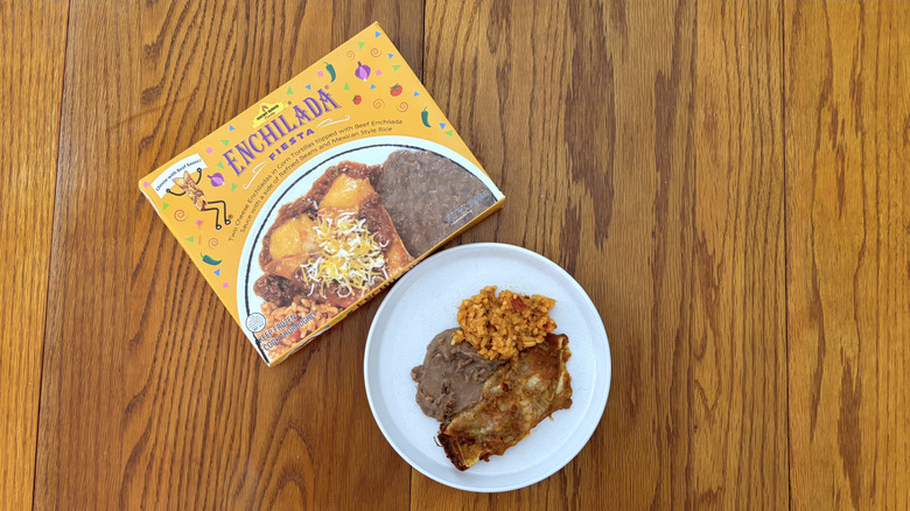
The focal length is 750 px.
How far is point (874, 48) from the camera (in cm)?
67.1
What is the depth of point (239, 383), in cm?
64.5
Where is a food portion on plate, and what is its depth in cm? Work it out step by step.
Position in the image: (495, 375)
Edge pixels: (448, 456), (539, 295)
Size in the image = √((539 − 448)² + (456 − 295)²) = 185 px
Physical size ≈ 15.0 cm
Depth = focal length × physical size ÷ size in the image = 750 × 15.0 ÷ 185 = 60.8 cm
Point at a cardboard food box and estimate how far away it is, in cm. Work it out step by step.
Position in the image: (321, 195)
Edge pixels: (202, 272), (443, 118)
Size in the image = √((443 − 202)² + (272 − 118)²) = 286 px
Physical size ≈ 24.3 cm
Depth = focal length × physical size ÷ size in the image = 750 × 24.3 ÷ 286 = 63.7 cm
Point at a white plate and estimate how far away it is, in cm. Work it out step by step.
Position in the image: (436, 315)
Edge pixels: (383, 301), (593, 432)
Size in the image = √((593 − 383)² + (432 − 301)²) = 248 px
Physical size ≈ 21.0 cm
Depth = focal length × physical size ÷ size in the image = 750 × 21.0 ÷ 248 = 63.5 cm
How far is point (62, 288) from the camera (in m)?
0.654
